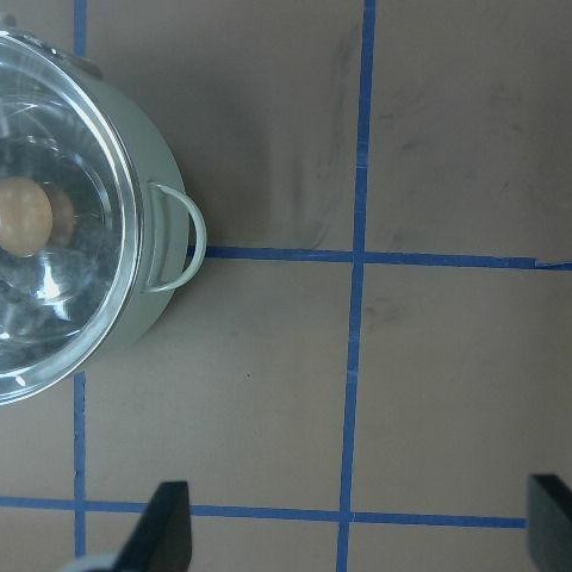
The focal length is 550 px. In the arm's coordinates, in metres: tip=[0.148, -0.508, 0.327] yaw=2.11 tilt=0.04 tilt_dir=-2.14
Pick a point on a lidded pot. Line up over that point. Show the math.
Lidded pot: pixel (154, 280)
Spot straight below the gripper: (334, 331)
Error right in the picture: about -0.121 m
Error up in the picture: about 0.053 m
Picture right, in the arm's axes = (cos(yaw), sin(yaw)) = (cos(2.11), sin(2.11)) = (-0.513, 0.858)
Picture up, in the arm's axes = (-sin(yaw), cos(yaw)) = (-0.858, -0.513)
Move = error right * picture right + error up * picture up = -0.121 * (-0.513, 0.858) + 0.053 * (-0.858, -0.513) = (0.017, -0.131) m
Target = tip + move = (0.148, -0.508) + (0.017, -0.131) = (0.165, -0.639) m
Length of the move = sqrt(0.017^2 + (-0.131)^2) = 0.132 m
Lined up before the move (within 0.02 m)? 0.132 >= 0.02, so no
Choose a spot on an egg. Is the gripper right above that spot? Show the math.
Egg: pixel (19, 216)
Spot straight below the gripper: (334, 331)
Error right in the picture: about -0.226 m
Error up in the picture: about 0.099 m
Picture right, in the arm's axes = (cos(yaw), sin(yaw)) = (cos(2.11), sin(2.11)) = (-0.513, 0.858)
Picture up, in the arm's axes = (-sin(yaw), cos(yaw)) = (-0.858, -0.513)
Move = error right * picture right + error up * picture up = -0.226 * (-0.513, 0.858) + 0.099 * (-0.858, -0.513) = (0.031, -0.245) m
Target = tip + move = (0.148, -0.508) + (0.031, -0.245) = (0.179, -0.753) m
Length of the move = sqrt(0.031^2 + (-0.245)^2) = 0.247 m
Lined up (within 0.02 m)? 0.247 >= 0.02, so no
